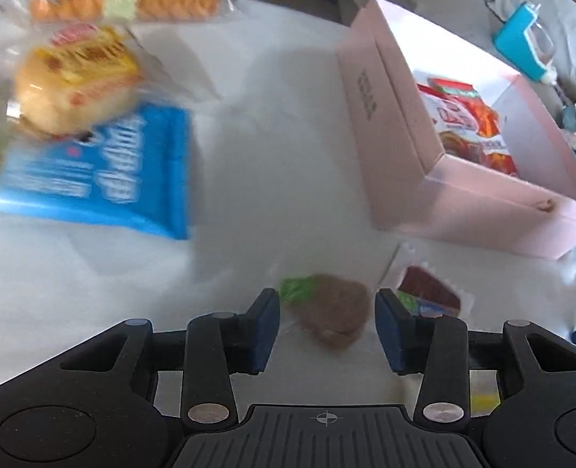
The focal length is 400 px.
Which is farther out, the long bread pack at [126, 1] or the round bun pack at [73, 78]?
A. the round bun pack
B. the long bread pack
B
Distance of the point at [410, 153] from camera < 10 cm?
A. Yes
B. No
B
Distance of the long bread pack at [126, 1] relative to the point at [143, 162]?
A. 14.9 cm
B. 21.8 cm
A
